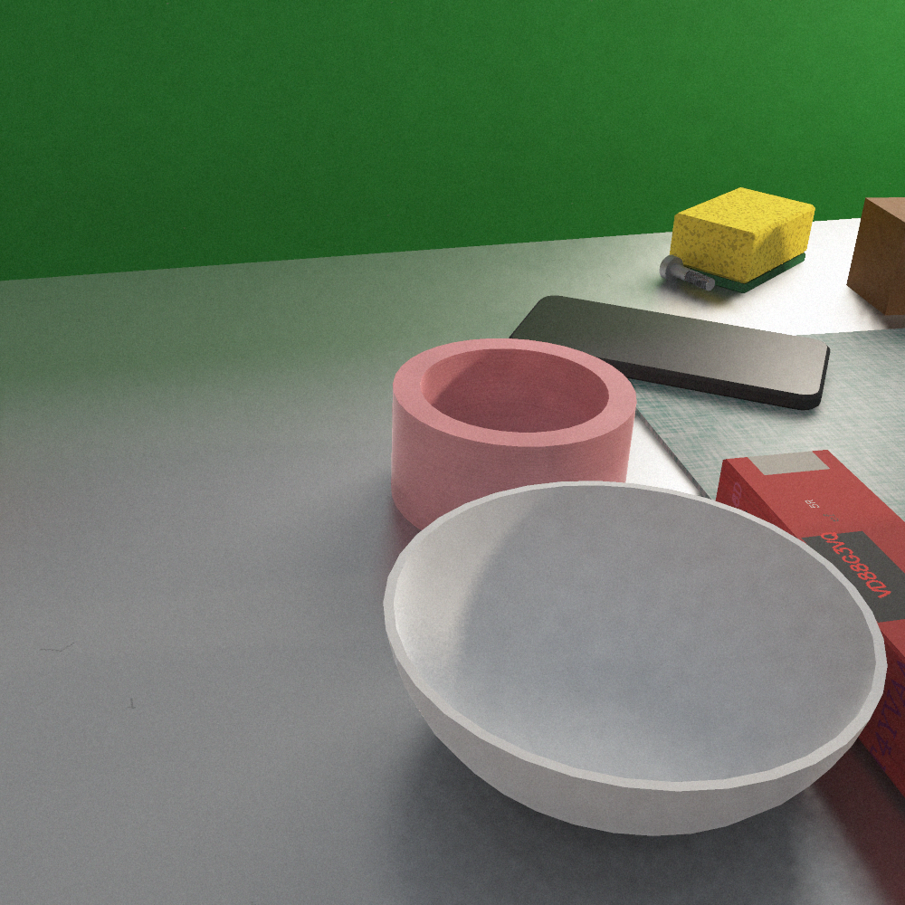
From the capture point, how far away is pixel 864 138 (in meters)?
0.964

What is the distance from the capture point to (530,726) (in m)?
0.355

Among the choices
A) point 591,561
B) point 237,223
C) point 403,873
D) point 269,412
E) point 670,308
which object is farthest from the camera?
point 237,223

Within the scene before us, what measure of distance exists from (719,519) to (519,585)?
71 millimetres

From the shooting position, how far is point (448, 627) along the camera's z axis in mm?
368

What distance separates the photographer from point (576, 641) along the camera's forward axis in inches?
15.37

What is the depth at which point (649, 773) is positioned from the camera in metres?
0.340

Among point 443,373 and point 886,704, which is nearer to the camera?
point 886,704

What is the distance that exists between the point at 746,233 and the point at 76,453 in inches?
15.99

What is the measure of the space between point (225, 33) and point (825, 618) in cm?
58.7

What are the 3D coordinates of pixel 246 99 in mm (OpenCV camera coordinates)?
(-141, -242, 787)

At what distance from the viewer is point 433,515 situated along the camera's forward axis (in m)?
0.447

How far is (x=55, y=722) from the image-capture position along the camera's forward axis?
0.354 meters

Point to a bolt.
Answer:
(679,271)

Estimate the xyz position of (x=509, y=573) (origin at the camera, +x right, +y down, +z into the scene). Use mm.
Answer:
(19, 41, 391)

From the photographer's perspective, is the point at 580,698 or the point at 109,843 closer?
the point at 109,843

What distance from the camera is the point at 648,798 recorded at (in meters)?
0.276

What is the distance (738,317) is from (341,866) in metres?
0.448
